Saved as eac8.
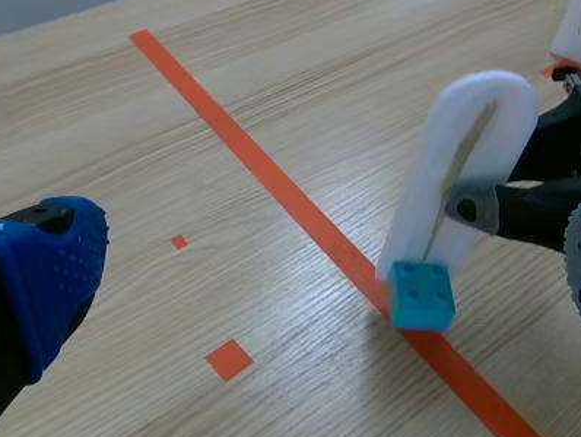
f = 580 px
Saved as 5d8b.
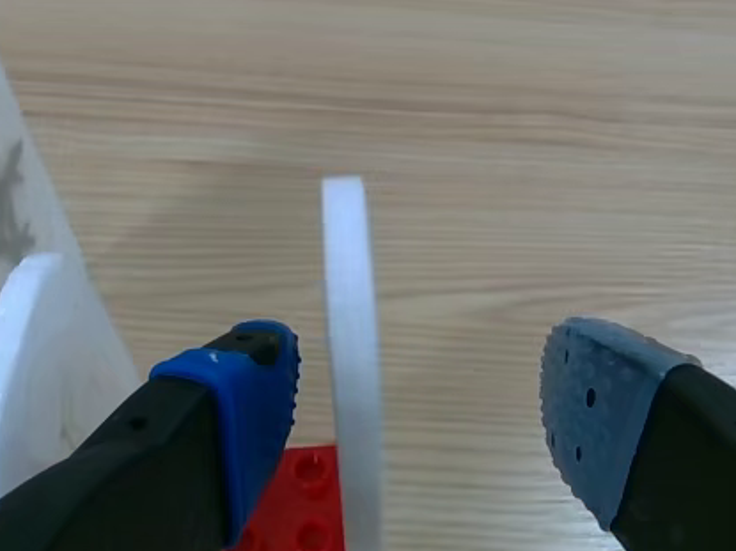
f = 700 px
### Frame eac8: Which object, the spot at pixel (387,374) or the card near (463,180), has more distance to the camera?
The spot at pixel (387,374)

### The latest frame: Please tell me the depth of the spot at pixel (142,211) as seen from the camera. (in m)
0.231 m

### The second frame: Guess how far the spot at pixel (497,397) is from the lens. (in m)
0.197 m

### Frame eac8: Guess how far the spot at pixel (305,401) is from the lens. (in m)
0.313 m

